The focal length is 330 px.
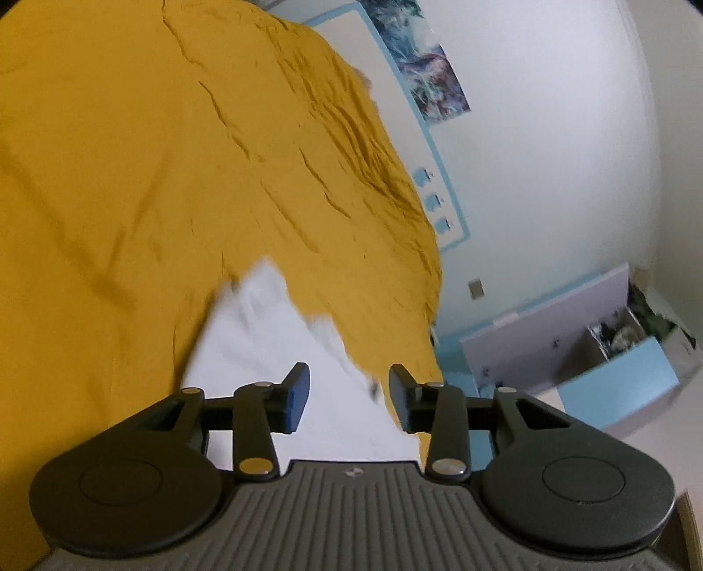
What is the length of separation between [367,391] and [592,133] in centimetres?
219.4

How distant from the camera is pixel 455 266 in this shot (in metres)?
2.16

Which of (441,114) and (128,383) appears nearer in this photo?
(128,383)

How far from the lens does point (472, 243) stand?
2.06 metres

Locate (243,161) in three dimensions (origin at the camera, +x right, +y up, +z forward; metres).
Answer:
(-0.154, 0.181, 0.402)

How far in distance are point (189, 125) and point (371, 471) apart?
0.37m

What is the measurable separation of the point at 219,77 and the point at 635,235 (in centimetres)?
289.9

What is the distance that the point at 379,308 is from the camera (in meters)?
0.81

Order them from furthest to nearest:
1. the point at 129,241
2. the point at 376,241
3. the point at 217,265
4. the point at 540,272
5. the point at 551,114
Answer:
1. the point at 540,272
2. the point at 551,114
3. the point at 376,241
4. the point at 217,265
5. the point at 129,241

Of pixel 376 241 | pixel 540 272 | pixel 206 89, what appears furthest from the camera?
pixel 540 272

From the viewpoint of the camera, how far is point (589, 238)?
195.8 centimetres

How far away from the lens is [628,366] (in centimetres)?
152.2

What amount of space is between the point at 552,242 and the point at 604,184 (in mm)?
608

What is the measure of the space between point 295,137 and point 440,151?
4.051ft

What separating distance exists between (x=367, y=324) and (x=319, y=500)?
599mm

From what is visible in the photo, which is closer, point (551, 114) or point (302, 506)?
point (302, 506)

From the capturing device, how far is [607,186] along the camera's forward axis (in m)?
1.72

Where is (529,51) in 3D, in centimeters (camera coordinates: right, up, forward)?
(99.5, 141.1, 131.2)

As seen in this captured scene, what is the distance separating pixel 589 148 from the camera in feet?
5.23

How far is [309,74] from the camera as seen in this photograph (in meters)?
1.00

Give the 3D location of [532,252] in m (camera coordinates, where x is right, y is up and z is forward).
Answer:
(1.230, 0.300, 2.062)

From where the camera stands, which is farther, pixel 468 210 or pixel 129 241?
pixel 468 210

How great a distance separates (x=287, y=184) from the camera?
560 mm
